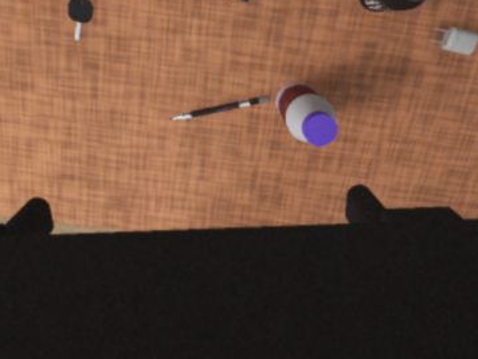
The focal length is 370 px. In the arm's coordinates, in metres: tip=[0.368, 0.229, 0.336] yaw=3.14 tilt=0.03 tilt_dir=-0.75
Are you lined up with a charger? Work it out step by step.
Charger: at (458, 41)
Going straight down, the gripper lands at: (216, 76)
Error right in the image ~ 0.269 m
Error up in the image ~ 0.029 m
Image right, in the arm's axes = (cos(yaw), sin(yaw)) = (cos(3.14), sin(3.14)) = (-1.000, 0.002)
Image up, in the arm's axes = (-sin(yaw), cos(yaw)) = (-0.002, -1.000)
Move = error right * image right + error up * image up = 0.269 * (-1.000, 0.002) + 0.029 * (-0.002, -1.000) = (-0.269, -0.028) m
Goal = tip + move = (0.368, 0.229) + (-0.269, -0.028) = (0.099, 0.201) m
Length of the move = sqrt((-0.269)**2 + (-0.028)**2) = 0.270 m
Lined up (within 0.02 m)? 0.270 >= 0.02, so no
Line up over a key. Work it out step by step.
Key: at (79, 12)
Going straight down, the gripper lands at: (216, 76)
Error right in the image ~ -0.153 m
Error up in the image ~ 0.082 m
Image right, in the arm's axes = (cos(yaw), sin(yaw)) = (cos(3.14), sin(3.14)) = (-1.000, 0.002)
Image up, in the arm's axes = (-sin(yaw), cos(yaw)) = (-0.002, -1.000)
Move = error right * image right + error up * image up = -0.153 * (-1.000, 0.002) + 0.082 * (-0.002, -1.000) = (0.153, -0.082) m
Goal = tip + move = (0.368, 0.229) + (0.153, -0.082) = (0.521, 0.147) m
Length of the move = sqrt(0.153**2 + (-0.082)**2) = 0.174 m
Lined up before the move (within 0.02 m)? 0.174 >= 0.02, so no
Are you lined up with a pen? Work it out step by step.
Pen: at (222, 108)
Going straight down, the gripper lands at: (216, 76)
Error right in the image ~ 0.005 m
Error up in the image ~ -0.037 m
Image right, in the arm's axes = (cos(yaw), sin(yaw)) = (cos(3.14), sin(3.14)) = (-1.000, 0.002)
Image up, in the arm's axes = (-sin(yaw), cos(yaw)) = (-0.002, -1.000)
Move = error right * image right + error up * image up = 0.005 * (-1.000, 0.002) + (-0.037) * (-0.002, -1.000) = (-0.005, 0.037) m
Goal = tip + move = (0.368, 0.229) + (-0.005, 0.037) = (0.363, 0.266) m
Length of the move = sqrt((-0.005)**2 + 0.037**2) = 0.037 m
Lined up (within 0.02 m)? 0.037 >= 0.02, so no
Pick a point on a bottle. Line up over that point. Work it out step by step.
Bottle: at (306, 114)
Going straight down, the gripper lands at: (216, 76)
Error right in the image ~ 0.086 m
Error up in the image ~ -0.024 m
Image right, in the arm's axes = (cos(yaw), sin(yaw)) = (cos(3.14), sin(3.14)) = (-1.000, 0.002)
Image up, in the arm's axes = (-sin(yaw), cos(yaw)) = (-0.002, -1.000)
Move = error right * image right + error up * image up = 0.086 * (-1.000, 0.002) + (-0.024) * (-0.002, -1.000) = (-0.086, 0.024) m
Goal = tip + move = (0.368, 0.229) + (-0.086, 0.024) = (0.282, 0.253) m
Length of the move = sqrt((-0.086)**2 + 0.024**2) = 0.089 m
Lined up before the move (within 0.02 m)? 0.089 >= 0.02, so no
